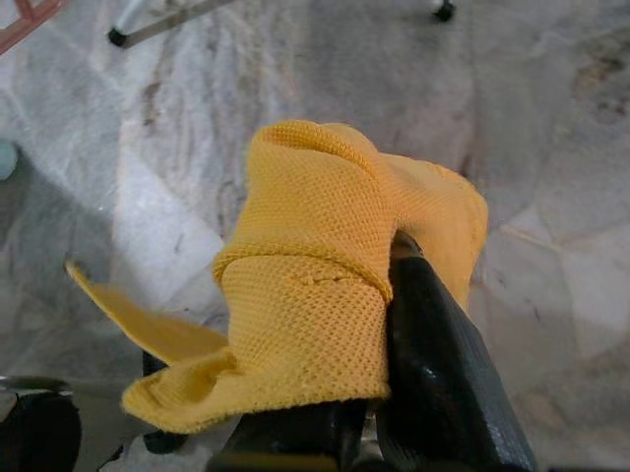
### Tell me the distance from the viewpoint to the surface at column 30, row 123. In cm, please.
76.9 cm

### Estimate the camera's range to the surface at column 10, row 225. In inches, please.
29.3 in

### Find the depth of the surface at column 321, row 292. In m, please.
0.058 m

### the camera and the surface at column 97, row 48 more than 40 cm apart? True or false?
true

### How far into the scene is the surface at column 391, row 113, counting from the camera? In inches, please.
27.8 in

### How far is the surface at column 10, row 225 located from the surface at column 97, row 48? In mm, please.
382 mm

